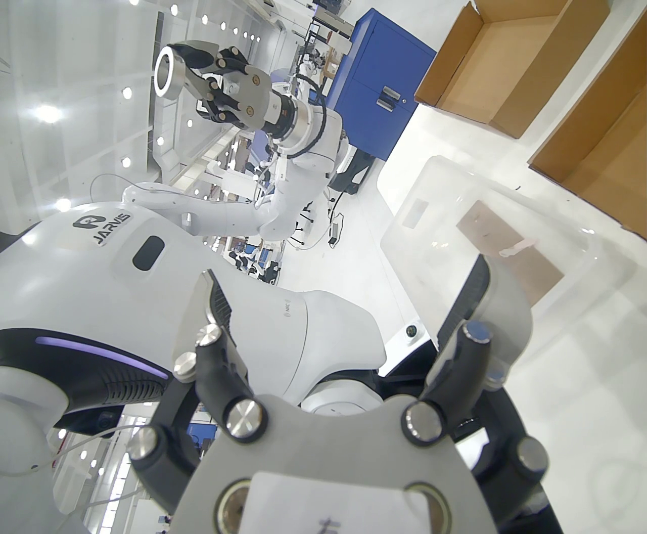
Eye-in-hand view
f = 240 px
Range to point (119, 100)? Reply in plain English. Point (119, 100) lies at roughly 377 cm from the camera.
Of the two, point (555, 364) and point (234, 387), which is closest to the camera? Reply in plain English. Looking at point (555, 364) and point (234, 387), what sits nearer the lens is point (234, 387).
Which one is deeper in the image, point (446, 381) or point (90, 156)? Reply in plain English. Between point (90, 156) and point (446, 381), the more distant from the lens is point (90, 156).
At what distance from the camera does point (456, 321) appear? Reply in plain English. Point (456, 321) sits 8 cm from the camera.
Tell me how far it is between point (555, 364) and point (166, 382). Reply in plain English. The segment joining point (555, 364) and point (166, 382) has a length of 48 cm.
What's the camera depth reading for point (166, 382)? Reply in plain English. From the lens, point (166, 382) is about 31 cm away.
